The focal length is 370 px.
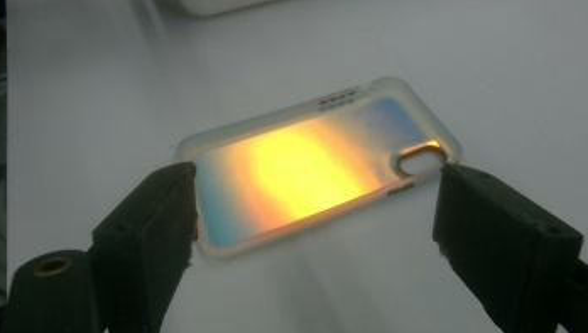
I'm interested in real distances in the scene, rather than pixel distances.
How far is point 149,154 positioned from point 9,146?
8.4cm

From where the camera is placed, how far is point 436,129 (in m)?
0.223

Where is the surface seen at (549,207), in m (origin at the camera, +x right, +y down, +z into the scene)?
(0.136, 0.021, 0.198)

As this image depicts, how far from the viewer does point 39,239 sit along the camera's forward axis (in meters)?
0.180

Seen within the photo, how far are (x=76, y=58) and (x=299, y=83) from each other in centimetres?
15.5

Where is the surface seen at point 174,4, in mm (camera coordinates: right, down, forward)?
(-93, -126, 279)

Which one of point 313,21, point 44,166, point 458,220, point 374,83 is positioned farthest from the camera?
point 313,21

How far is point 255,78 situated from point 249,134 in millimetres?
46

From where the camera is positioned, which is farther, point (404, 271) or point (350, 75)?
point (350, 75)

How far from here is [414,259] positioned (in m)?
0.181

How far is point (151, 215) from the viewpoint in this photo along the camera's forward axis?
72 millimetres

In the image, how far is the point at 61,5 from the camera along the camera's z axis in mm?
274

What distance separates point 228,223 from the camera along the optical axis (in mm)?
188

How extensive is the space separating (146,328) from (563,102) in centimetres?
27.2

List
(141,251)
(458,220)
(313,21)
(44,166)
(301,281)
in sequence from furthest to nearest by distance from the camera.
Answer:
(313,21) → (44,166) → (301,281) → (458,220) → (141,251)

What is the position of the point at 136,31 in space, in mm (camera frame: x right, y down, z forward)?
(-115, -99, 262)

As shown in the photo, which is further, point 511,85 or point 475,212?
point 511,85

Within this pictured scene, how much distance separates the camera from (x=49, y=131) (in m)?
0.214

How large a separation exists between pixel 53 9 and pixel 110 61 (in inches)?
3.21

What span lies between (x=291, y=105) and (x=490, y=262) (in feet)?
0.553

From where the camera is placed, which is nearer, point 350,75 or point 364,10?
point 350,75

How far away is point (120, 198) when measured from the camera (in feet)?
0.634

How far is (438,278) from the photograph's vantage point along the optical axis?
176 millimetres
